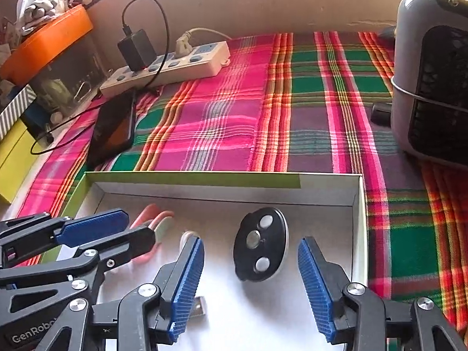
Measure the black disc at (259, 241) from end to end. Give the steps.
Physical size ≈ 4.5 cm
Edge pixels: (253, 282), (266, 207)
Size in pixels = √((266 - 253)² + (282 - 207)²) = 76 px
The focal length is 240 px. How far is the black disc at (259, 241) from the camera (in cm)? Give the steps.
Distance = focal length · physical size / size in pixels = 240 · 4.5 / 76 = 14.2 cm
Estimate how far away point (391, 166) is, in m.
0.17
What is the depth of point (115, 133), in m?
0.28
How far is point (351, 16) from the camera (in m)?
0.34
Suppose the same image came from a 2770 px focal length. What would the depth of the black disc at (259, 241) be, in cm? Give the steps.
Distance = focal length · physical size / size in pixels = 2770 · 4.5 / 76 = 164.0 cm
